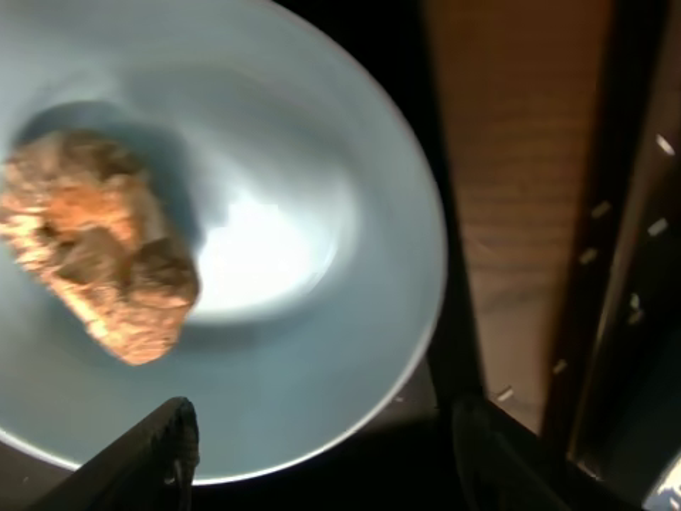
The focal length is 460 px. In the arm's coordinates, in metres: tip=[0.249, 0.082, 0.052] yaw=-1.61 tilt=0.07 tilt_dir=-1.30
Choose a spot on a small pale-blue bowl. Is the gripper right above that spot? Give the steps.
Small pale-blue bowl: pixel (295, 213)
Where the gripper would land: (313, 297)
Gap right in the picture ≈ -0.005 m
Gap up in the picture ≈ 0.025 m
Picture right, in the arm's axes = (cos(yaw), sin(yaw)) = (cos(-1.61), sin(-1.61)) = (-0.039, -0.999)
Picture up, in the arm's axes = (-sin(yaw), cos(yaw)) = (0.999, -0.039)
Move = gap right × picture right + gap up × picture up = -0.005 × (-0.039, -0.999) + 0.025 × (0.999, -0.039) = (0.025, 0.004) m
Goal = tip + move = (0.249, 0.082) + (0.025, 0.004) = (0.274, 0.086) m
Length of the move = √(0.025² + 0.004²) = 0.025 m
Lined up (within 0.02 m)? 0.025 ≥ 0.02, so no
